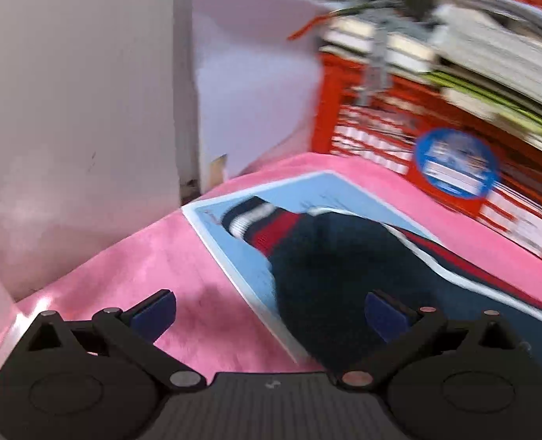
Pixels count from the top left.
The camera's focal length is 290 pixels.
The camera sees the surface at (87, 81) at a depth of 13.5 cm.
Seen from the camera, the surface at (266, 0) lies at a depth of 20.2 cm.
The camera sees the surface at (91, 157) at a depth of 16.3 cm.
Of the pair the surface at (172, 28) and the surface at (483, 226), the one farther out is the surface at (483, 226).
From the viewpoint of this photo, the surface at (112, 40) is 13.4 cm away.
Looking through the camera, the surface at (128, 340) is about 7.2 cm away.
